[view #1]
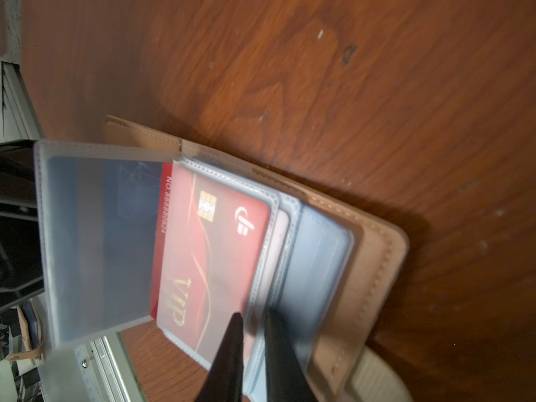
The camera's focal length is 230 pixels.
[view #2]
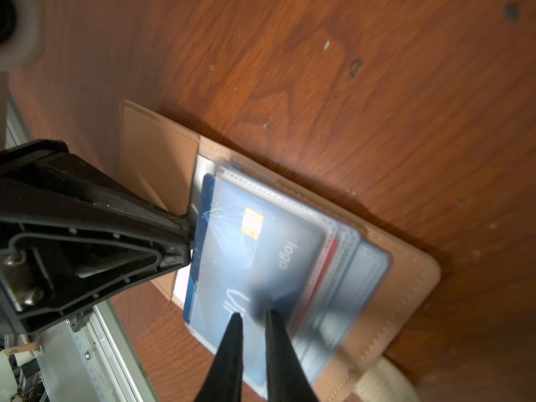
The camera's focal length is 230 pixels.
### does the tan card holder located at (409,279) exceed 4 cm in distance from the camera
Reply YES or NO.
YES

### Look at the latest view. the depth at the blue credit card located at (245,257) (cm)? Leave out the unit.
10.2

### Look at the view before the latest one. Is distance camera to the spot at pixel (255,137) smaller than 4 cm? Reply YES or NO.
NO

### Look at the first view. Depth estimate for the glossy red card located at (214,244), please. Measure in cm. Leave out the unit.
9.8

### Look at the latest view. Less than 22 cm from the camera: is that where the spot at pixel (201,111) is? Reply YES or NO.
YES

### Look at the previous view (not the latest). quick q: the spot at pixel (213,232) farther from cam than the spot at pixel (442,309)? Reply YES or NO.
YES

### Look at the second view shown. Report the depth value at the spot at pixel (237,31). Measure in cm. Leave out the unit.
9.0

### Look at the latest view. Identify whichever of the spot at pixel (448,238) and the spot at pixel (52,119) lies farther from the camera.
spot at pixel (52,119)

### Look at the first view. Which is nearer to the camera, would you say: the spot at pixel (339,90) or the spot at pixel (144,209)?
spot at pixel (339,90)

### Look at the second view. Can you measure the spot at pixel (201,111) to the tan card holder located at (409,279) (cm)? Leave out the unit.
10.6

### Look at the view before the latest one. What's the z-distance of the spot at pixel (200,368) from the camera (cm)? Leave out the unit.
14.2

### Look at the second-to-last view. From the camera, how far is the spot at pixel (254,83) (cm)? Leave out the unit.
9.2

